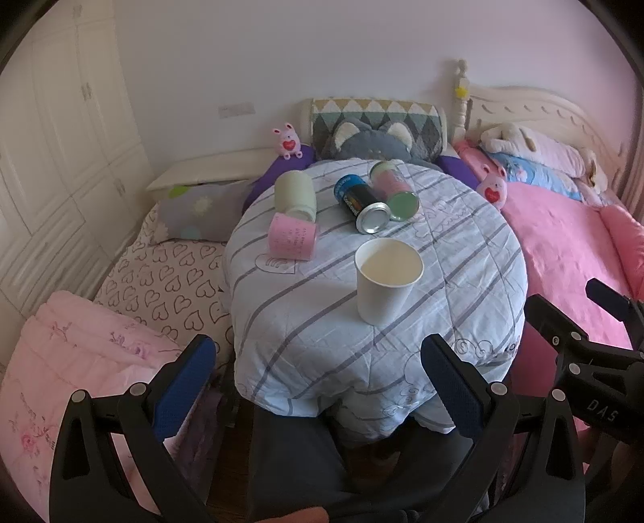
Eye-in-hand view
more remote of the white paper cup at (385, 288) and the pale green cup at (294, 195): The pale green cup.
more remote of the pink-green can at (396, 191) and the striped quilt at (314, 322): The pink-green can.
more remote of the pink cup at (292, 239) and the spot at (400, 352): The pink cup at (292, 239).
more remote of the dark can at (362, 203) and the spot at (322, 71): The spot at (322, 71).
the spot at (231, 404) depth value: 79.0 centimetres.
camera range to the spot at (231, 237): 45.2 centimetres.
